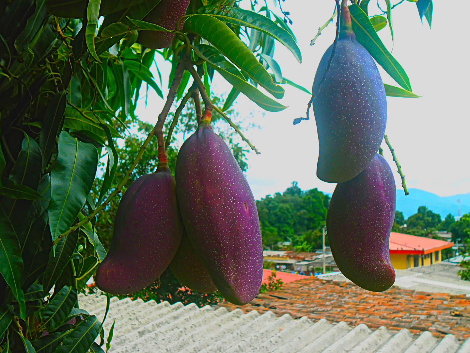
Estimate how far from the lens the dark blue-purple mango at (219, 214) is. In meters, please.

0.468 m

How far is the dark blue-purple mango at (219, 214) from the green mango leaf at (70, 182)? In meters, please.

0.128 m

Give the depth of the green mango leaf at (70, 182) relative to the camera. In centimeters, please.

47.9 cm

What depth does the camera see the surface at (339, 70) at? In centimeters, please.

46.8 cm

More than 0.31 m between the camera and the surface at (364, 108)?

yes

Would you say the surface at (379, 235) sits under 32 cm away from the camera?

no

